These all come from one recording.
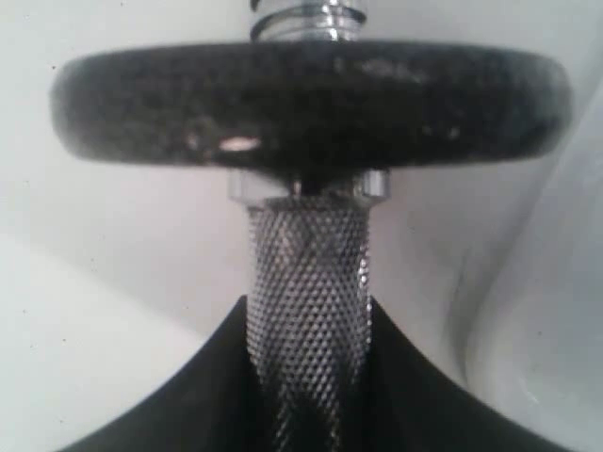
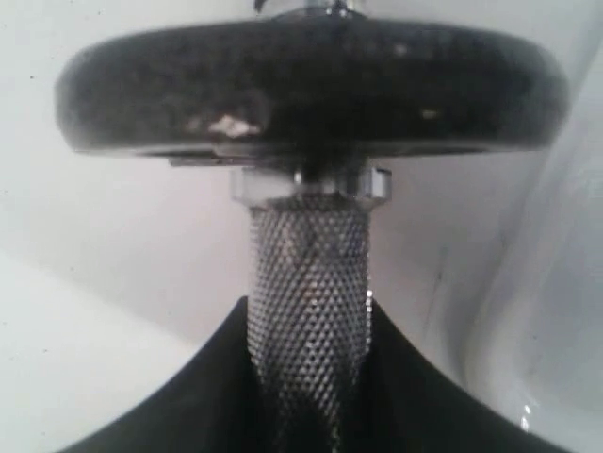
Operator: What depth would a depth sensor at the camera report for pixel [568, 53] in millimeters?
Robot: Close to 143 mm.
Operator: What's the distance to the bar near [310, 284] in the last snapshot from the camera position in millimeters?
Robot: Close to 83 mm.
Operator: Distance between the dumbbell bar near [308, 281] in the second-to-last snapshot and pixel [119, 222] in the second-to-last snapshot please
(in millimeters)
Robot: roughly 99 mm
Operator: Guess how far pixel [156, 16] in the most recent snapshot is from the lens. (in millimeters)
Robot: 155 mm.
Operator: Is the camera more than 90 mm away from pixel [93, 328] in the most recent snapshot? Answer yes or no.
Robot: yes
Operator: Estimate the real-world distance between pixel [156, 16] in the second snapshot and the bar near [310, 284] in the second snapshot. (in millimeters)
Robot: Roughly 116 mm in a straight line.
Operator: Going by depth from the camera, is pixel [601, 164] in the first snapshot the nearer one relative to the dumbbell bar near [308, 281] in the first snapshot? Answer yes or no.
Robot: no
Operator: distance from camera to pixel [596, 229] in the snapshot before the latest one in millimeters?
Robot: 145 mm.
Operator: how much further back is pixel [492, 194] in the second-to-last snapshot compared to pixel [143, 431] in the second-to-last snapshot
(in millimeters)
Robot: About 82 mm further away.
